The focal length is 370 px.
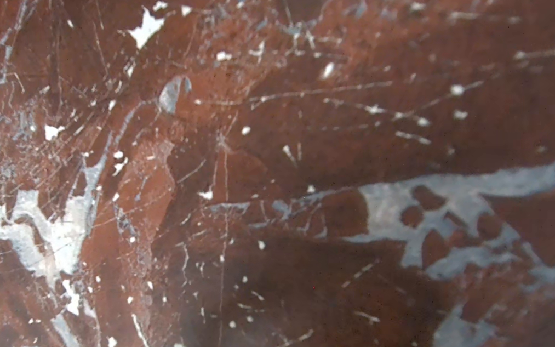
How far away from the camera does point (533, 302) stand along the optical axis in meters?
0.090

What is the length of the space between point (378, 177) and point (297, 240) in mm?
25

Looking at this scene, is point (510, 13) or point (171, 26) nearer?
point (510, 13)

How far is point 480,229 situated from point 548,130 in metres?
0.023

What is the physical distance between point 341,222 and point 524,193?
0.039 metres

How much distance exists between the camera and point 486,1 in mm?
100

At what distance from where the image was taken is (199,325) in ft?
0.352

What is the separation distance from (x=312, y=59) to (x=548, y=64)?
5.0cm

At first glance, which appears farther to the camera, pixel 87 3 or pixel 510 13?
pixel 87 3

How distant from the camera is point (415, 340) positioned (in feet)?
0.308

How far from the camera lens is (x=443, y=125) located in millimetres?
99

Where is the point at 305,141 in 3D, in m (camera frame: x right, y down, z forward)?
(0.006, -0.007, 0.106)

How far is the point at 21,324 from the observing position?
125 millimetres

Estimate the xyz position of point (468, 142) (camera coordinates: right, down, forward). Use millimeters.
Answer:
(42, -5, 97)

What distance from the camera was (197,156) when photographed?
0.113 metres

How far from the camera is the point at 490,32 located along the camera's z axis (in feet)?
0.324

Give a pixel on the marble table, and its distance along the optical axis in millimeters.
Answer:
(322,132), 105 millimeters
